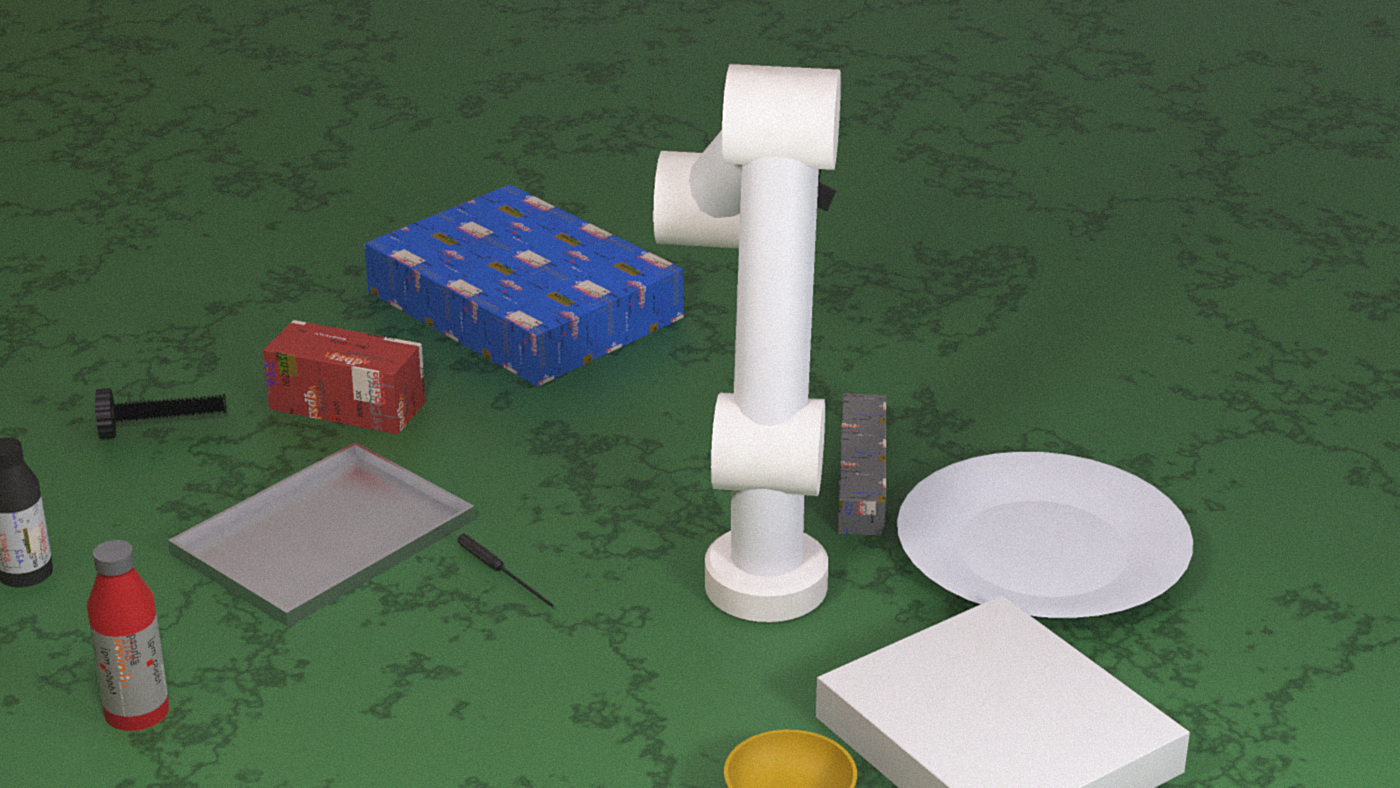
how far is the screwdriver at <492, 561> from the bottle at <126, 641> in real life
a: 0.72 metres
b: 0.36 metres
b

What's the camera's distance to the bottle at <126, 641>?
a: 1.88 metres
b: 1.07 metres
c: 3.30 metres
a

The plate at <1045, 534> is how far from the camera?
a: 1.12 metres
b: 2.16 metres
b

For this image, determine the depth of the box at <344, 376>.
a: 2.30 metres
b: 0.83 metres
c: 3.83 metres
d: 1.38 metres
a

In this picture, how far from the camera is the screwdriver at <492, 561>?
a: 3.00 metres
b: 2.11 metres
b

Is pixel <1005, 548> further back in the scene than pixel <1104, 757>?
a: No
b: Yes
b

